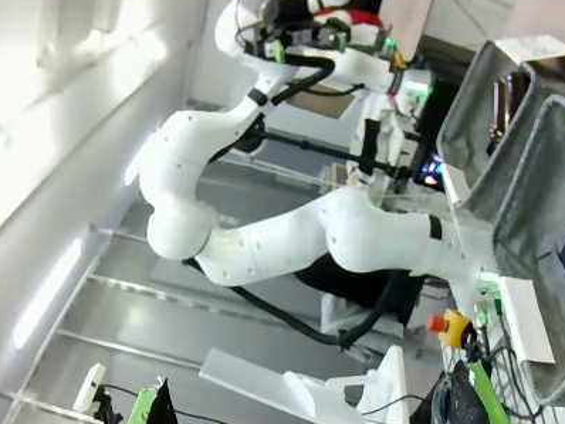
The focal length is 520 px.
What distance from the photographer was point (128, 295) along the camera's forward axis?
3604mm

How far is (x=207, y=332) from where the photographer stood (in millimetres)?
3489

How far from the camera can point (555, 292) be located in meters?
0.513

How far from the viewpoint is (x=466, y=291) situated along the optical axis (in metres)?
0.901

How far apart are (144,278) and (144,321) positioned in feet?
1.353

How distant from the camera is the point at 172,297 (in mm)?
3648

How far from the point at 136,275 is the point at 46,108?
1.442 m

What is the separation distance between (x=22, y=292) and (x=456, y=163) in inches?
117.86

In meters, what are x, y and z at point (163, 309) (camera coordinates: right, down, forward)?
(-0.845, 0.685, 3.564)

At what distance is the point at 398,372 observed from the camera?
3.477 feet

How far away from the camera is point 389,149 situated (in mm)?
1802

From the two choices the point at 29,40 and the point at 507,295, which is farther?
the point at 29,40

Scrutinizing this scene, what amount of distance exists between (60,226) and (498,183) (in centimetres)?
335.2

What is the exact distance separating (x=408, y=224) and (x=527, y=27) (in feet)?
1.376

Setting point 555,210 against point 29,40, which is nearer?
point 555,210

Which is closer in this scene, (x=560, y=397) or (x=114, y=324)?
(x=560, y=397)

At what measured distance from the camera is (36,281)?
3148 millimetres

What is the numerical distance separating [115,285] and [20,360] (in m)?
0.957

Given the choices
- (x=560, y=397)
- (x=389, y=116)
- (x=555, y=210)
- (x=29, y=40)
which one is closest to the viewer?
(x=560, y=397)

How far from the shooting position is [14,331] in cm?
292.0

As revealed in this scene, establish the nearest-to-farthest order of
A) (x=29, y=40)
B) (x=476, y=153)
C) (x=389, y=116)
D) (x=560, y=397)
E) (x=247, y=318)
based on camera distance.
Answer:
1. (x=560, y=397)
2. (x=476, y=153)
3. (x=389, y=116)
4. (x=29, y=40)
5. (x=247, y=318)

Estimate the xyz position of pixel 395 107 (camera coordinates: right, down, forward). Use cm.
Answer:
(39.4, -37.4, 177.2)

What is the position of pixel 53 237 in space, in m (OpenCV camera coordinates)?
(-1.573, 0.147, 3.321)
